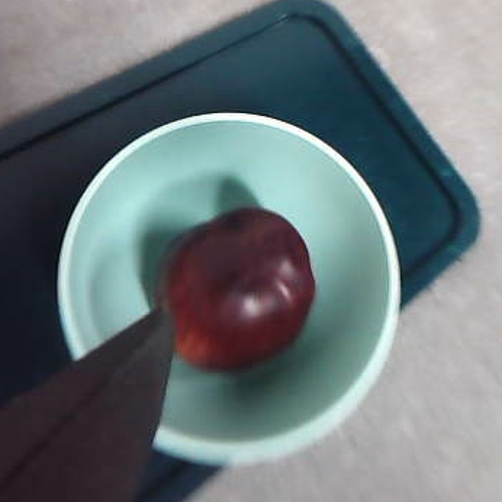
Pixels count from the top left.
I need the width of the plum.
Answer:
around 5.3 cm
